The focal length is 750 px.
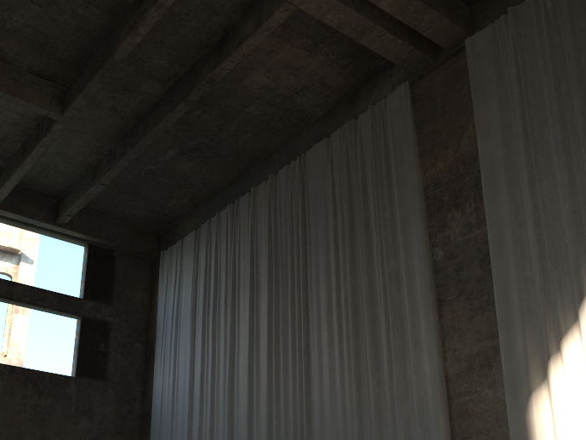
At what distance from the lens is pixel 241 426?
12.7 metres

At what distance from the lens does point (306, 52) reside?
12358 millimetres

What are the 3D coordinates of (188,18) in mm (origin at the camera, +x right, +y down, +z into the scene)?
(-1583, -3012, 11638)

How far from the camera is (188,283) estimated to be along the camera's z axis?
618 inches

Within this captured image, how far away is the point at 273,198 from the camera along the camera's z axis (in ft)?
45.8

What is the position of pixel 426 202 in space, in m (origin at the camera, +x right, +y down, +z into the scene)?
(1.94, -0.23, 11.03)

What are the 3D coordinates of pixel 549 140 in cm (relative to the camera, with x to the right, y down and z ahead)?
(315, -95, 948)

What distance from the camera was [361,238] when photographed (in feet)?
38.1

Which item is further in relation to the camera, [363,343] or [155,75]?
[155,75]

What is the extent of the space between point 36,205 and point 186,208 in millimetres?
3224

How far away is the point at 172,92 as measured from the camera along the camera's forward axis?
42.5ft

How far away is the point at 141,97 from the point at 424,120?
4.95 metres

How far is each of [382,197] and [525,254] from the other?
282 centimetres

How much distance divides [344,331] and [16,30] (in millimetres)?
6838

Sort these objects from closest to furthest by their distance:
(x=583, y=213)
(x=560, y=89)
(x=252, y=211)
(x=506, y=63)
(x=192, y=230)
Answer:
1. (x=583, y=213)
2. (x=560, y=89)
3. (x=506, y=63)
4. (x=252, y=211)
5. (x=192, y=230)

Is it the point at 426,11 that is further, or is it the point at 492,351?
the point at 426,11

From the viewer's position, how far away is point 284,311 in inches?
499

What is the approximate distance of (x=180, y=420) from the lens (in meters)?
14.3

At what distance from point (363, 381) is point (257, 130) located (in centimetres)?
556

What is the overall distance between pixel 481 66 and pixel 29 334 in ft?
118

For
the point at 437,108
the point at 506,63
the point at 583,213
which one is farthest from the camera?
the point at 437,108

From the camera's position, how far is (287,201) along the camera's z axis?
13574 millimetres

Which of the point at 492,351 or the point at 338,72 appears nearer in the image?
the point at 492,351
